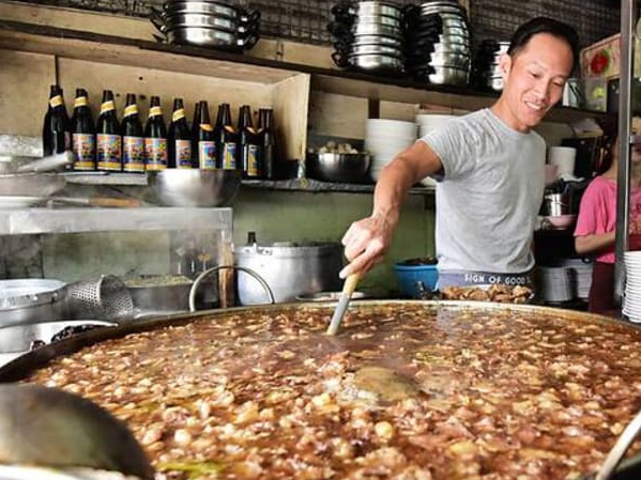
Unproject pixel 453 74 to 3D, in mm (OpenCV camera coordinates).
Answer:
(930, -1158, 4081)

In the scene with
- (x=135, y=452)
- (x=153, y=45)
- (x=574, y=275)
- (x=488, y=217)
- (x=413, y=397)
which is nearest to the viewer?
(x=135, y=452)

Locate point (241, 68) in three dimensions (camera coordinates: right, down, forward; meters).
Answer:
(-0.47, -1.06, 3.84)

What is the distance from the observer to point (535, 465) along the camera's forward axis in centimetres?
90

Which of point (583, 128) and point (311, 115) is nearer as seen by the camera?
point (311, 115)

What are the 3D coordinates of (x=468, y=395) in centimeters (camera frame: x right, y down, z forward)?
(32, 33, 124)

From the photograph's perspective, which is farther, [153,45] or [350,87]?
[350,87]

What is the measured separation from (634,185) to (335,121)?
90.0 inches

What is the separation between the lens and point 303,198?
14.8 feet

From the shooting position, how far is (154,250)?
4.11 meters

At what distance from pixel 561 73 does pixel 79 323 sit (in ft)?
7.51

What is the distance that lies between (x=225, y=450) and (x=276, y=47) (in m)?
3.62

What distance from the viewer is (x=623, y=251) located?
2.94 m

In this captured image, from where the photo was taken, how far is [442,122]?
431 centimetres

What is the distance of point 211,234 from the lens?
3397 mm

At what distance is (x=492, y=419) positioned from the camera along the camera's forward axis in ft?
3.62

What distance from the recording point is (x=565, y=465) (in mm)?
900

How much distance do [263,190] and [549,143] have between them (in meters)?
2.81

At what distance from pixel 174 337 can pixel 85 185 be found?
1.99 metres

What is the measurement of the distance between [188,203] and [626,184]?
230 centimetres

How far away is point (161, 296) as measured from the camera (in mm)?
3057

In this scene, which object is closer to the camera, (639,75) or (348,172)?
(639,75)

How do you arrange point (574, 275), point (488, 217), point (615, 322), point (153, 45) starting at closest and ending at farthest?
point (615, 322) → point (488, 217) → point (153, 45) → point (574, 275)
